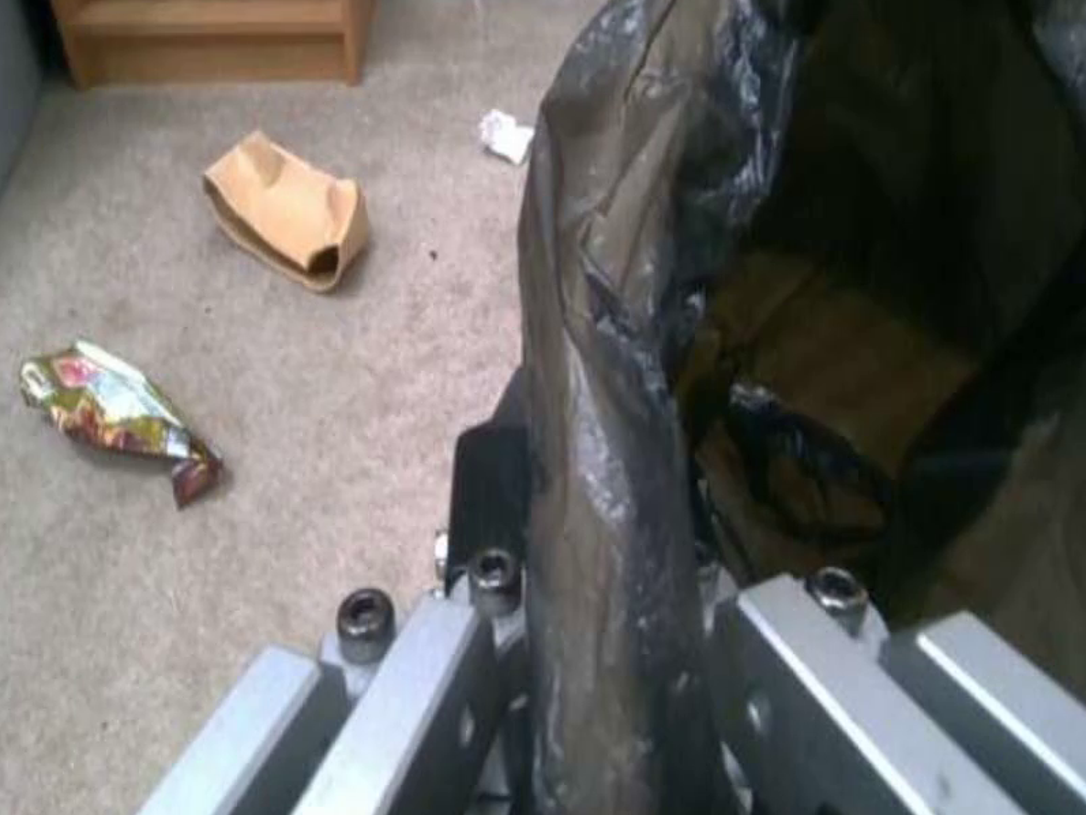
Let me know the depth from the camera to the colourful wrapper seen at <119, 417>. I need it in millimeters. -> Close to 536 mm.
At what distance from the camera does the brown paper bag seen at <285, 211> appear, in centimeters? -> It's 69.0 cm away.
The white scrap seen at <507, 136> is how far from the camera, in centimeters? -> It's roughly 83.3 cm from the lens.
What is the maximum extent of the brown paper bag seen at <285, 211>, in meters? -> Estimated 0.180 m.
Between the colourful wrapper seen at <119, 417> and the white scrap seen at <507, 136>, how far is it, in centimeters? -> Approximately 50.0 cm.
